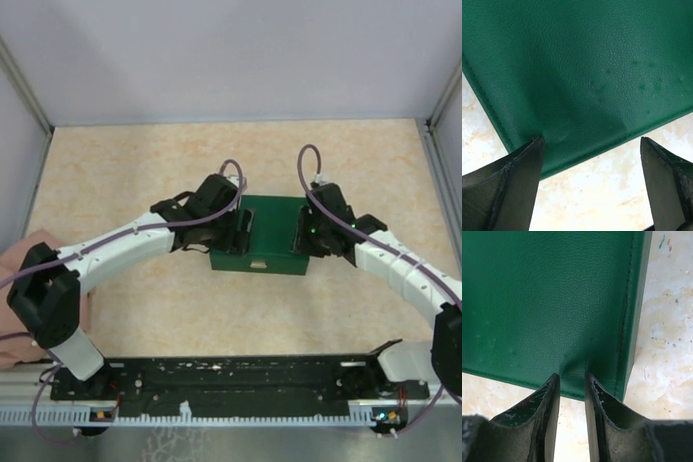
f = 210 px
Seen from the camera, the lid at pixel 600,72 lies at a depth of 5.6 inches.
